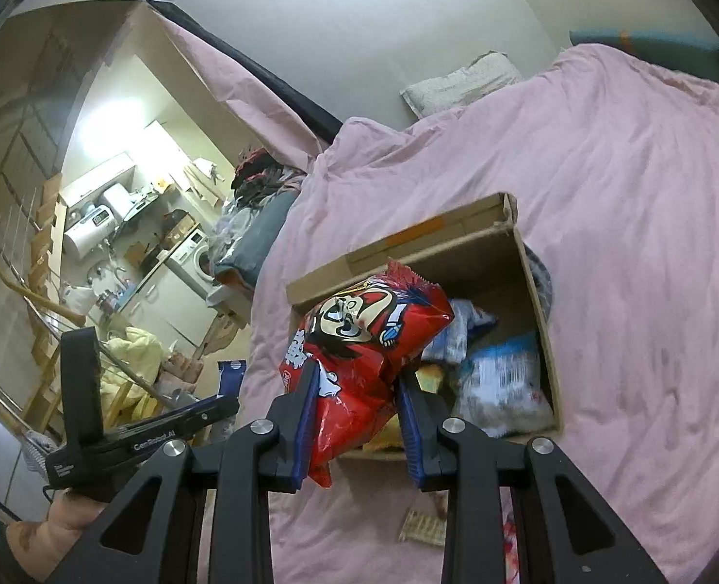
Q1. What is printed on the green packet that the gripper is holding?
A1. The packet in the gripper is red, not green, and it has a cartoon face printed on it.

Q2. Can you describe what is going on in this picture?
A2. A gripper holds a shiny red packet with a cartoon face over a cardboard box on a bed with pink bedding. More packets lie in the box and on the bedding. On the left, a hand holds a black device, and behind it are stairs and a cluttered area with a washing machine.

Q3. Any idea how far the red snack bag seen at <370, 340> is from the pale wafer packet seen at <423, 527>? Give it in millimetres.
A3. I get 239mm.

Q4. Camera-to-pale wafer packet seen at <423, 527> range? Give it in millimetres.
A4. Looks like 213mm.

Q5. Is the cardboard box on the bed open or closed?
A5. Open

